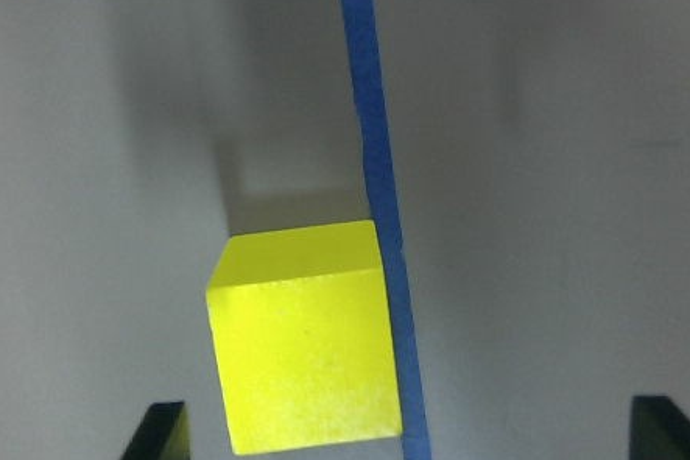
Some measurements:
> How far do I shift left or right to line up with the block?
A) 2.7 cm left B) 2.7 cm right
A
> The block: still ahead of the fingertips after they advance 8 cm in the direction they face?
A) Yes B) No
B
